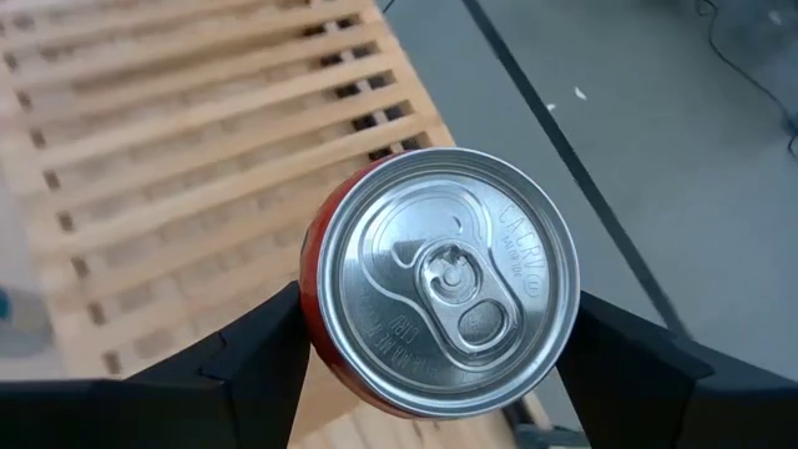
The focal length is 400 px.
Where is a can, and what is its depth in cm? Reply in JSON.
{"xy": [439, 273], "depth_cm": 8.2}
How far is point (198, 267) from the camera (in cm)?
22.5
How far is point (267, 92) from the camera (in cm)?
26.4
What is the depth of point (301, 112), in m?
0.265
